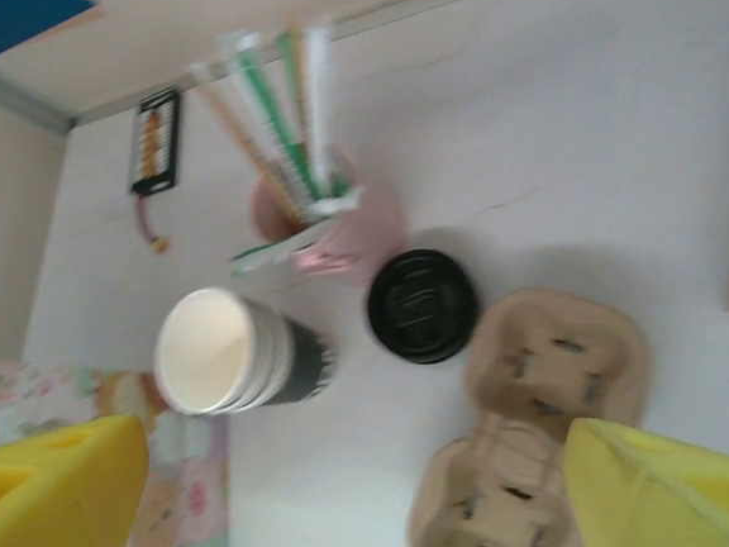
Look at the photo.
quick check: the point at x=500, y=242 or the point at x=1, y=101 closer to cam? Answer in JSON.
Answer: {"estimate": "point at x=500, y=242"}
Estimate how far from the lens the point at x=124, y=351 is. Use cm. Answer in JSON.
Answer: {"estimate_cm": 58.9}
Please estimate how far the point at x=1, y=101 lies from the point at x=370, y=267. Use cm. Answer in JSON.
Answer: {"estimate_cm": 66.2}
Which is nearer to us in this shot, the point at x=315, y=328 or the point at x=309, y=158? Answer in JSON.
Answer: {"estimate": "point at x=309, y=158"}
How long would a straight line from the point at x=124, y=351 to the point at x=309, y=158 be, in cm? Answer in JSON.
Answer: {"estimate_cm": 36.9}
